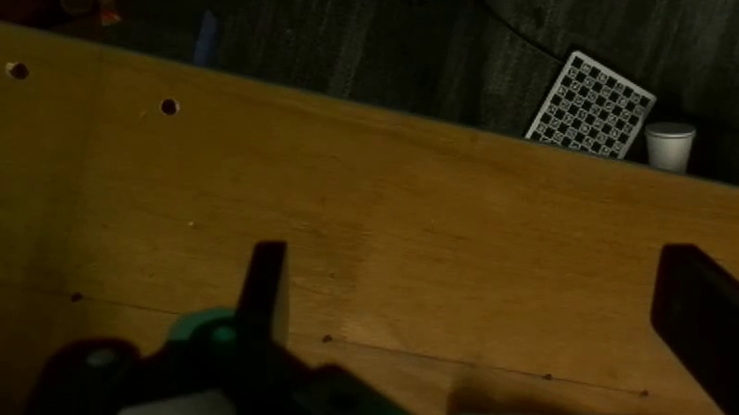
further back: the checkered board seen at (593, 105) or the spot at (423, 371):
The checkered board seen at (593, 105).
further back: the spot at (331, 35) or the spot at (580, 190):
The spot at (331, 35).
sensor-to-white cup seen at (669, 146) distance:
1.4 m.
distance the checkered board seen at (593, 105) to the dark floor seen at (351, 38):
0.5 m.
the dark floor seen at (351, 38) observed depth:
1.3 m.
sensor-to-spot at (446, 96) distance:
1.4 m.
